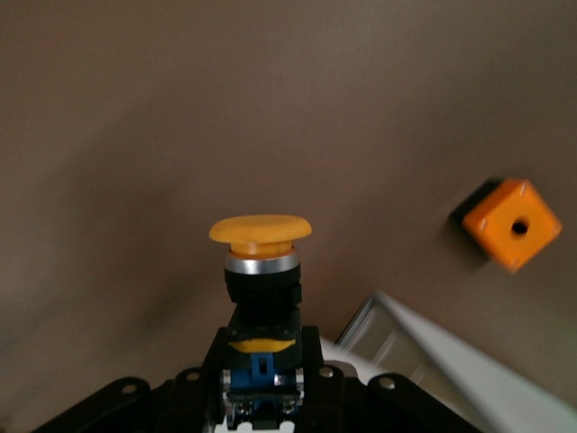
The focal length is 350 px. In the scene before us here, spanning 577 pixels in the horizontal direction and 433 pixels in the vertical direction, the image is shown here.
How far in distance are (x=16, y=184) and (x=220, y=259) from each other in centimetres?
25.2

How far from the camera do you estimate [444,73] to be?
0.41 meters

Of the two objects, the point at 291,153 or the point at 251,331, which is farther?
the point at 291,153

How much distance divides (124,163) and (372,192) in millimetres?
301

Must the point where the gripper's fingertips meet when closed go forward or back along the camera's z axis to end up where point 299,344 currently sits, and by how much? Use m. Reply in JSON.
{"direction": "back", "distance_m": 0.032}

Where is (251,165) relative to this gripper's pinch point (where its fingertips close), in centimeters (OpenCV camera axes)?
(-3.6, -12.3, 25.6)

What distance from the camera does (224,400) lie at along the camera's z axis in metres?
0.12

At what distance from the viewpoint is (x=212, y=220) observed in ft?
1.41

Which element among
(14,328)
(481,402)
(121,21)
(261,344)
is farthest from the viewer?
(14,328)

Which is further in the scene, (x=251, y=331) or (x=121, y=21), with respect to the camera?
(x=121, y=21)

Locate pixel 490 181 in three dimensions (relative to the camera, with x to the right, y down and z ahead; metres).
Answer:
(0.255, -0.046, 0.441)

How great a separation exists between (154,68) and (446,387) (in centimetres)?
42.7

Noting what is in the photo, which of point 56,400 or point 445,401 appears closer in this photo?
point 445,401

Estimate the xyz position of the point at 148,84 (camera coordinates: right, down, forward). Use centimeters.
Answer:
(-16.1, -15.1, 39.3)

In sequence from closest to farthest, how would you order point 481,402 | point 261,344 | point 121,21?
point 261,344, point 481,402, point 121,21

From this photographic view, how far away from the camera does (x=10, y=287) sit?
428mm

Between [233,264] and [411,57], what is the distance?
0.38 metres

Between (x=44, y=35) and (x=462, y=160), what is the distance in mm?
503

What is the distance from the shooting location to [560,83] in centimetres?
42.6

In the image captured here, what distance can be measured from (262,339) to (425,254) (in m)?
0.38

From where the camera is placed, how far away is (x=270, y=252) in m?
0.14

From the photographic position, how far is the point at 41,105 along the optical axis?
0.39m

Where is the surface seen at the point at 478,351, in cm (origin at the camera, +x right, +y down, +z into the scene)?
(26.9, 19.1, 49.6)

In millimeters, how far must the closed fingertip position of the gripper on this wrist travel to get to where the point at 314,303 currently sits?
306

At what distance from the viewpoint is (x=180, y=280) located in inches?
17.41

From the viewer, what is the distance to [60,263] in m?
0.43

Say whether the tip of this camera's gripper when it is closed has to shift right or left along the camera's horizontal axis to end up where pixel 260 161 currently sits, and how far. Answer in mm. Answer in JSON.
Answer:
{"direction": "left", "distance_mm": 26}
